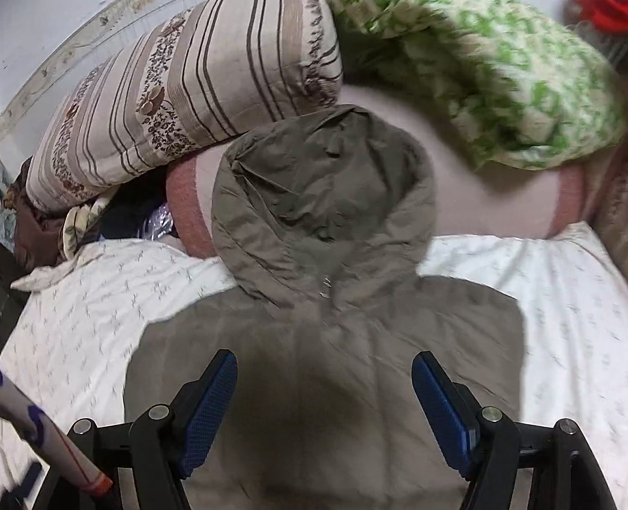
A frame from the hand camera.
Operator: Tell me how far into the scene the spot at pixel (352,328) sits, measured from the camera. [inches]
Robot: about 11.1 inches
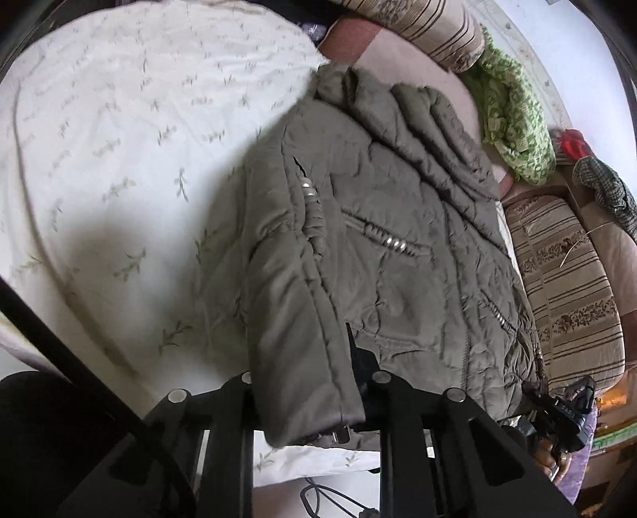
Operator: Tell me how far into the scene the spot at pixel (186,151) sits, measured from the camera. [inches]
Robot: about 6.4 inches
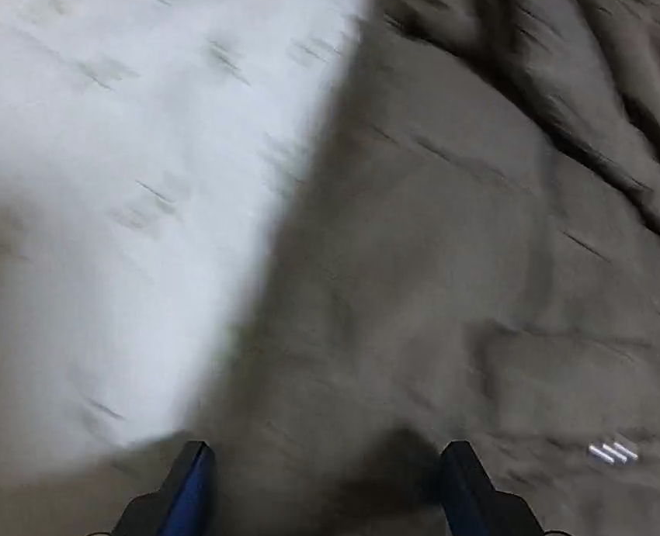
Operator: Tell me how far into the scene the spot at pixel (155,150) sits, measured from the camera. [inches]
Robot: about 5.6 inches
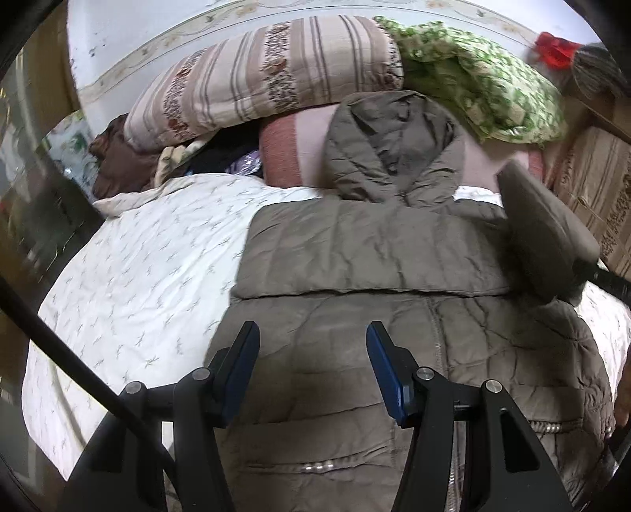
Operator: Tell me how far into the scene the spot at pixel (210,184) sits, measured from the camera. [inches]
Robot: about 21.3 inches
